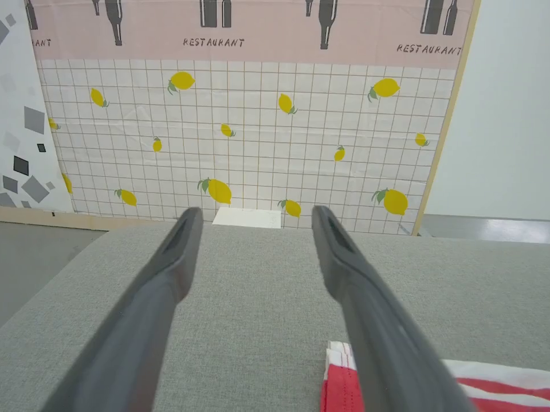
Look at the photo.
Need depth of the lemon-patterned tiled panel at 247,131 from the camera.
870 mm.
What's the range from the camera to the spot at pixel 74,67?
769 mm.
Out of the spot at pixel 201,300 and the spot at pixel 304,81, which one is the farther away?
The spot at pixel 304,81.
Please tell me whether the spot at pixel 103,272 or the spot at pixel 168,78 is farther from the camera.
The spot at pixel 168,78.
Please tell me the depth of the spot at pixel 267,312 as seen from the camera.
298 mm.
